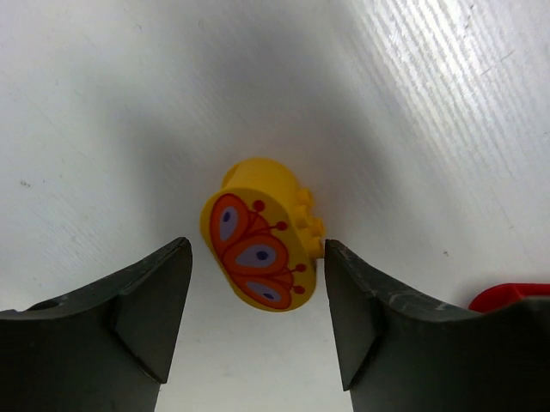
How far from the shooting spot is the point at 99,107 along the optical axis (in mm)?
153

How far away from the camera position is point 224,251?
0.136 meters

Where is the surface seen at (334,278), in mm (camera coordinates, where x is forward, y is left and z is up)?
(125, -24, -26)

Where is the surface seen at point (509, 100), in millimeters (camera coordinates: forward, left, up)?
(123, -89, 40)

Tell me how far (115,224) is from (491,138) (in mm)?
183

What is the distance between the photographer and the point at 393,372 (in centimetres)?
6.9

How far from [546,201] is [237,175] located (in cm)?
12.8

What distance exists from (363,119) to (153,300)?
0.337ft

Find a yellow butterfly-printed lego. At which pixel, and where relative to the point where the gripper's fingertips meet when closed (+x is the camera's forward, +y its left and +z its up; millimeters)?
[259,233], offset (-20, -2, 8)

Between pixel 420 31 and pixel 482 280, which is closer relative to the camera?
pixel 420 31

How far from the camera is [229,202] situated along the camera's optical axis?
126mm

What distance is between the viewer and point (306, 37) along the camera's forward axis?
0.411 feet

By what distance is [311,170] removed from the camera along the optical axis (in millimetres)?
149

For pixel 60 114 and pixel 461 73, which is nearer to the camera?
pixel 461 73

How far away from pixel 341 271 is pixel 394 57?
8.0cm

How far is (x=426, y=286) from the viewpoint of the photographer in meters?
0.168

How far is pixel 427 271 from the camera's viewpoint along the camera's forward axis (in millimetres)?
164

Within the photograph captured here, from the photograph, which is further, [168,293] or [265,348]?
[265,348]
